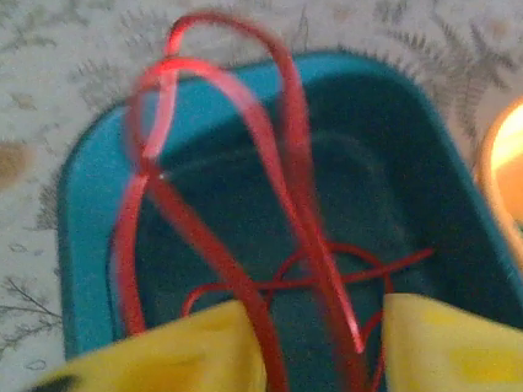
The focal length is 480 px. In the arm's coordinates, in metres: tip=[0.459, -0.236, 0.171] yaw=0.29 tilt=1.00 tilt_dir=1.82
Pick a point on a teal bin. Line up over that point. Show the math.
Teal bin: at (79, 207)
Where the gripper would land: (303, 386)
Error right in the picture ≈ -0.094 m
Error up in the picture ≈ 0.060 m
Picture right, in the arm's axes = (cos(yaw), sin(yaw)) = (cos(0.29), sin(0.29)) = (0.958, 0.286)
Picture up, in the arm's axes = (-sin(yaw), cos(yaw)) = (-0.286, 0.958)
Move = error right * picture right + error up * picture up = -0.094 * (0.958, 0.286) + 0.060 * (-0.286, 0.958) = (-0.107, 0.031) m
Goal = tip + move = (0.459, -0.236) + (-0.107, 0.031) = (0.352, -0.205) m
Length of the move = sqrt((-0.107)^2 + 0.031^2) = 0.111 m
Already lined up (within 0.02 m)? 0.111 >= 0.02, so no
